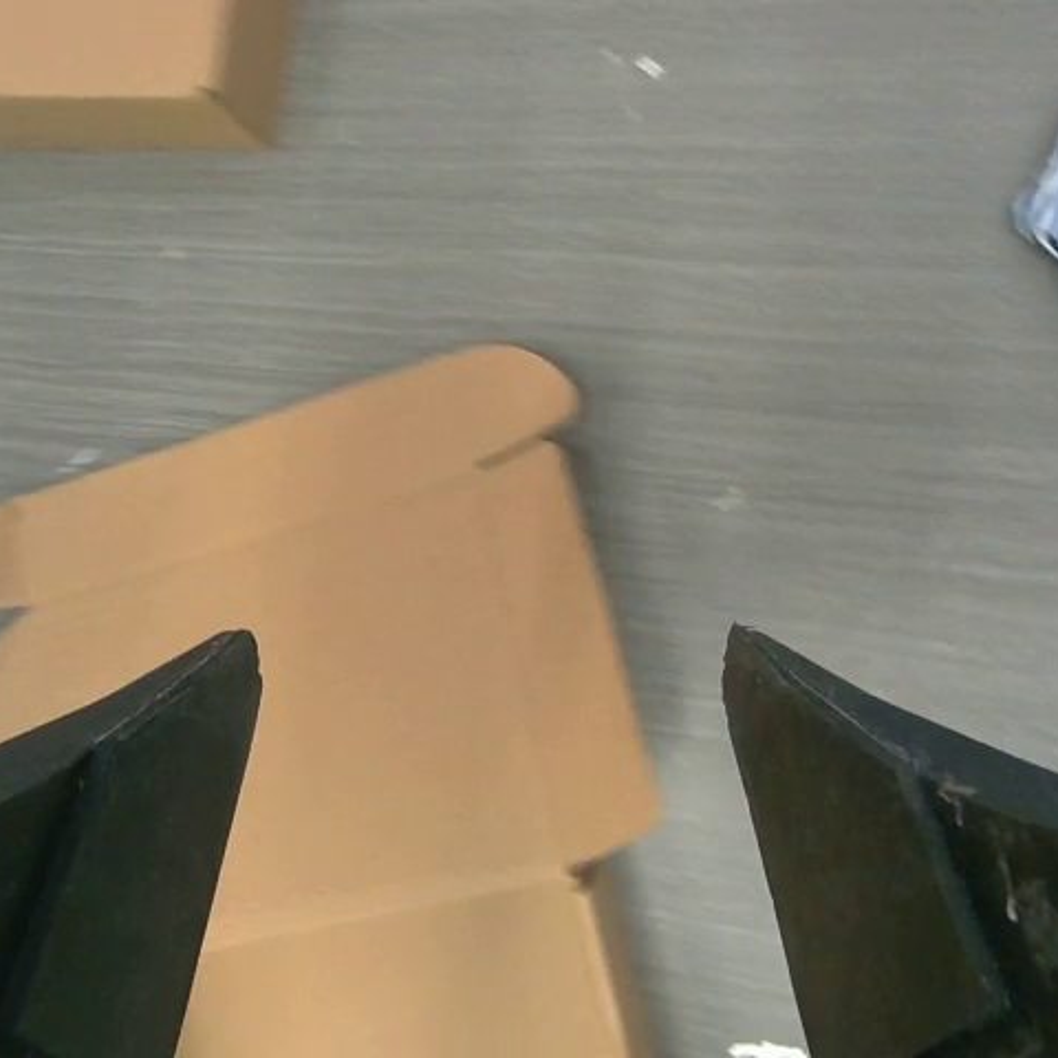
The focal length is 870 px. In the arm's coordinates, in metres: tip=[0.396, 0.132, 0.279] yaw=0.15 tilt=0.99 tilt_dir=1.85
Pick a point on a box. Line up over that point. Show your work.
Box: at (450, 772)
Going straight down, the gripper lands at: (591, 633)
Gap right in the image ≈ -0.062 m
Gap up in the image ≈ -0.057 m
Image right, in the arm's axes = (cos(yaw), sin(yaw)) = (cos(0.15), sin(0.15)) = (0.989, 0.149)
Image up, in the arm's axes = (-sin(yaw), cos(yaw)) = (-0.149, 0.989)
Move = gap right × image right + gap up × image up = -0.062 × (0.989, 0.149) + (-0.057) × (-0.149, 0.989) = (-0.053, -0.066) m
Goal = tip + move = (0.396, 0.132) + (-0.053, -0.066) = (0.343, 0.066) m
Length of the move = √((-0.053)² + (-0.066)²) = 0.085 m
Lined up already (within 0.02 m)? 0.085 ≥ 0.02, so no
